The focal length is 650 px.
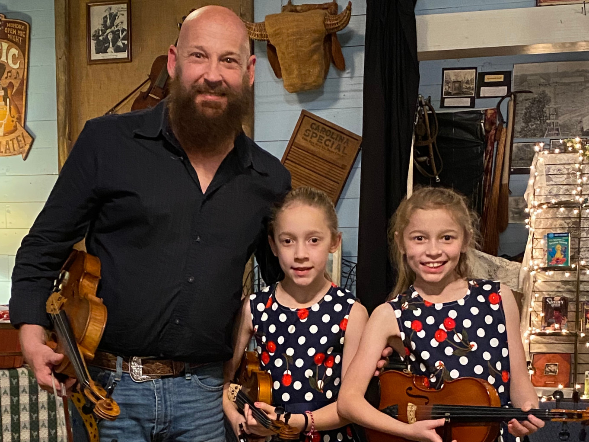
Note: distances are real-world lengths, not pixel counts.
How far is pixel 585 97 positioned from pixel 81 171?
5.20 metres

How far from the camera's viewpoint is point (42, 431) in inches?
120

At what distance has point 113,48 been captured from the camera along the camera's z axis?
3968 millimetres

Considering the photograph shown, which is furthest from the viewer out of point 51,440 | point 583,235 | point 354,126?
point 583,235

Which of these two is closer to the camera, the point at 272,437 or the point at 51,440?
the point at 272,437

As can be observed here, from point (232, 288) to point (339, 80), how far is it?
2.28m

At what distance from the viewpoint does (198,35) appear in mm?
1678

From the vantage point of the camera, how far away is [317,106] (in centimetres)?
378

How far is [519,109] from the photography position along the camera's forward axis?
19.1ft

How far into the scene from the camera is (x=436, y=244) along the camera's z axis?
1.82 metres

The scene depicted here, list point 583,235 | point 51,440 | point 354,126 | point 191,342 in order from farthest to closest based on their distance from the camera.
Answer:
point 583,235 > point 354,126 > point 51,440 > point 191,342

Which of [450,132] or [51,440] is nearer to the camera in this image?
[51,440]

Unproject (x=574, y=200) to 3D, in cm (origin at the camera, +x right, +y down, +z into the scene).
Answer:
(214, -15, 498)

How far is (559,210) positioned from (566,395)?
1382 millimetres

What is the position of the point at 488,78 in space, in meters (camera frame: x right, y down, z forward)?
(1.68, -1.23, 5.65)

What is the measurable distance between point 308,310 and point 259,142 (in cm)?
215

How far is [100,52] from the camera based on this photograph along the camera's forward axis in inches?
157

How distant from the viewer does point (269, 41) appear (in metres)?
3.62

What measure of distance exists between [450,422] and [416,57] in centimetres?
234

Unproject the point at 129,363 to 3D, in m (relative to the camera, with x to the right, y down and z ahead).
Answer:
(-0.41, 0.36, 1.62)

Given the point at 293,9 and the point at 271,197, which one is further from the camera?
the point at 293,9

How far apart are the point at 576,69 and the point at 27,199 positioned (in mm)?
4654

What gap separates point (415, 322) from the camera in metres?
1.82
